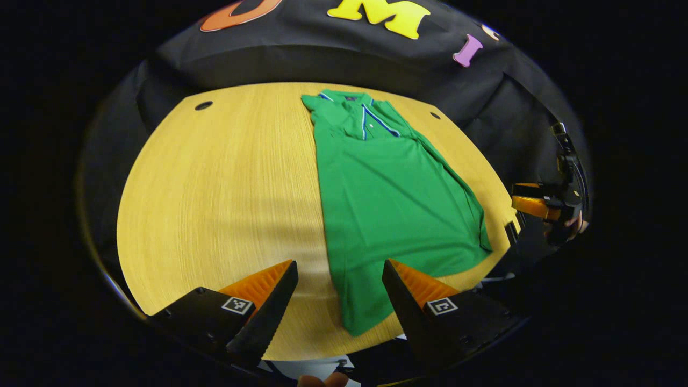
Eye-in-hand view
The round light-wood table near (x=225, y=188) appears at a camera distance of 0.19m.
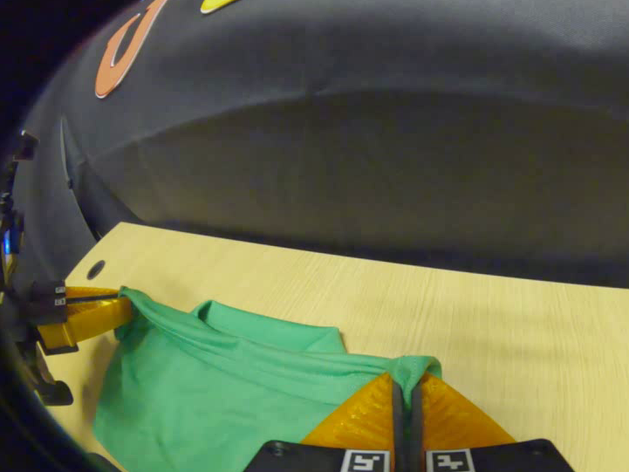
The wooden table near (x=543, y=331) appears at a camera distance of 0.16m.
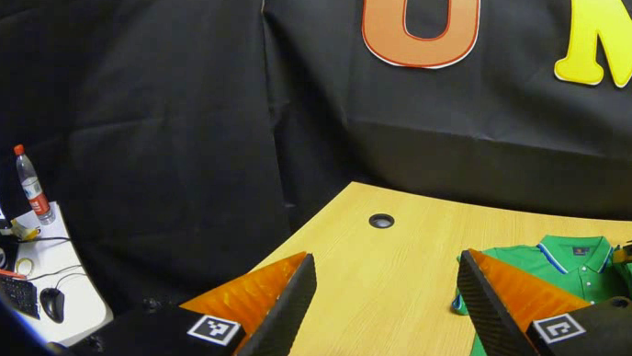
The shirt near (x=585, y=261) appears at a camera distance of 0.35m.
